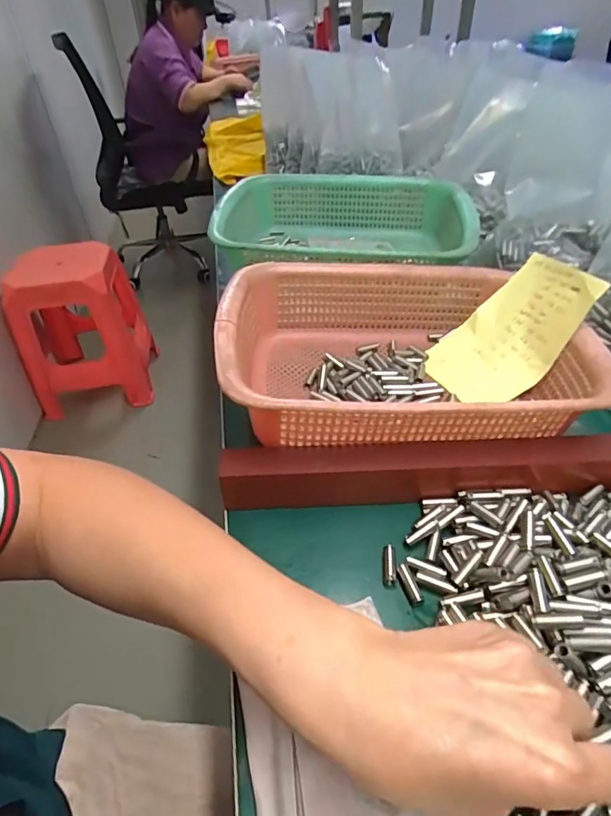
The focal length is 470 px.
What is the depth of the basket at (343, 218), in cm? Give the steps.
Edge pixels: (208, 228), (478, 214)
Actual span ≈ 35.0 cm
Apparent span = √((478 - 208)² + (228 - 214)²) = 270 px
Depth = focal length · actual span / apparent span = 470 · 35.0 / 270 = 60.9 cm
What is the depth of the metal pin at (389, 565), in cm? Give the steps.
Edge pixels: (388, 544), (389, 588)
Actual span ≈ 2.8 cm
Apparent span = √((389 - 388)² + (588 - 544)²) = 44 px
Depth = focal length · actual span / apparent span = 470 · 2.8 / 44 = 29.9 cm
